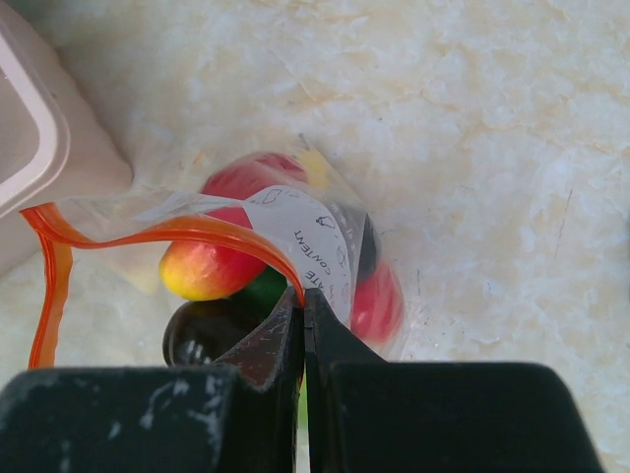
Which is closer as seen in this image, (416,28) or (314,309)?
(314,309)

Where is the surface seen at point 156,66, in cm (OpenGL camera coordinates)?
(-15.7, 17.0, -37.7)

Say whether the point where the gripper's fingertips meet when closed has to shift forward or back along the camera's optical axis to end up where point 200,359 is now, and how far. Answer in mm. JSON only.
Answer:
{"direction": "forward", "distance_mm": 93}

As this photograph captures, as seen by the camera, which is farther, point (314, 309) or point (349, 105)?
point (349, 105)

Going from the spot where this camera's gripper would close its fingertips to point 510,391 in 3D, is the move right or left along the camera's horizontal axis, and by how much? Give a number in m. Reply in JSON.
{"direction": "right", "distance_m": 0.020}

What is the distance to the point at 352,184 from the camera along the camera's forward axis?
0.366 meters

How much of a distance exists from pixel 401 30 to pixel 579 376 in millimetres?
367

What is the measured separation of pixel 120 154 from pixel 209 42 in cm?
13.9

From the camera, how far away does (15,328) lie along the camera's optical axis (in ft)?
1.233

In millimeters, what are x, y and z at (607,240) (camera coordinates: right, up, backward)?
(273, -1, -356)

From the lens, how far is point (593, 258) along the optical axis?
1.168 ft

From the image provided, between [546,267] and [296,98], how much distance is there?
0.936ft

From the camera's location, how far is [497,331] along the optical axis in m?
0.358

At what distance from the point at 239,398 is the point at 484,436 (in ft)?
0.066

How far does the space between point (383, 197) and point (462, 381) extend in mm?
340

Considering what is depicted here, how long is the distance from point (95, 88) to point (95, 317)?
0.742 ft

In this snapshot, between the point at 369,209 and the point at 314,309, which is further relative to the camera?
the point at 369,209

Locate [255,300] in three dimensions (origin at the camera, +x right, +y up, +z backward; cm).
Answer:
(-4.2, -4.2, -27.0)

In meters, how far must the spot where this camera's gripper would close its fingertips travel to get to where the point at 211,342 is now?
0.123

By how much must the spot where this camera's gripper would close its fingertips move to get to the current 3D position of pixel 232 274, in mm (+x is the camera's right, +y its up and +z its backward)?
(-48, -2, -93)

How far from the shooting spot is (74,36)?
0.381m

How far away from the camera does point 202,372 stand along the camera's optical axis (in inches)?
1.32

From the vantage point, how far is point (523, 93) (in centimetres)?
36.2

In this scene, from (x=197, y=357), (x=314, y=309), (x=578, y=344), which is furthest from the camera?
(x=578, y=344)

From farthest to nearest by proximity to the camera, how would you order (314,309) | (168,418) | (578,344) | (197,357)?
(578,344)
(197,357)
(314,309)
(168,418)

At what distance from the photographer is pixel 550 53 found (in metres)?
0.362

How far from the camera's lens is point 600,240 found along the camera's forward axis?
356 millimetres
